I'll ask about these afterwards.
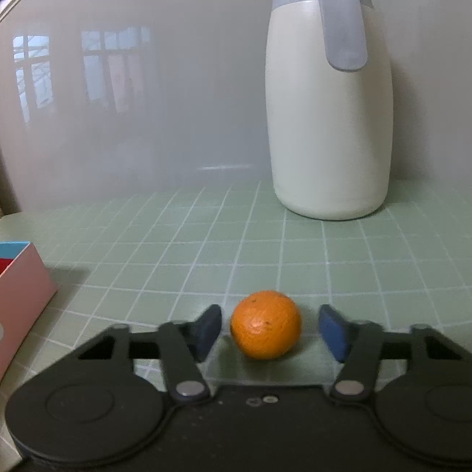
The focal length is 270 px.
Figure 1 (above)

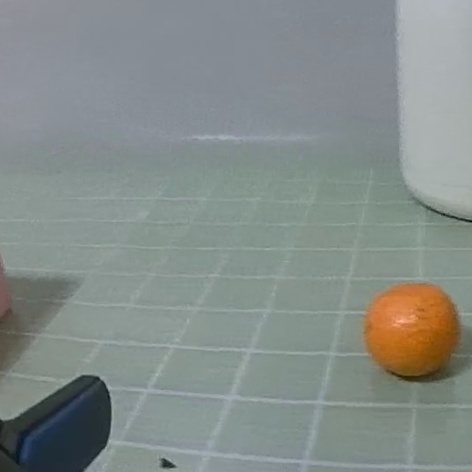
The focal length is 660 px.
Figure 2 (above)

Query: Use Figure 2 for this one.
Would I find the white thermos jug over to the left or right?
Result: right
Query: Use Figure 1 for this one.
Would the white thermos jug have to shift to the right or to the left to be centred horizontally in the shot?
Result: left
